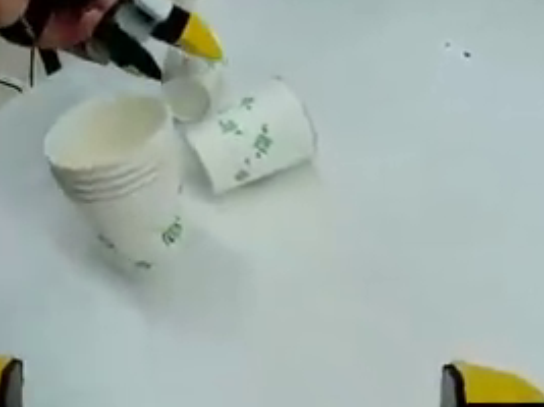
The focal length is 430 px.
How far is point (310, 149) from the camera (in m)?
0.316
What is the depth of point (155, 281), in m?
0.272
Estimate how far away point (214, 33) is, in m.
0.617
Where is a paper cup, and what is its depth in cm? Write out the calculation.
Pixel: (251, 141)
Edge pixels: (202, 164), (305, 112)
Size in pixels = √((305 - 202)² + (164 - 112)²) = 115 px
Physical size ≈ 8.3 cm
Depth = focal length · physical size / size in pixels = 430 · 8.3 / 115 = 31.0 cm
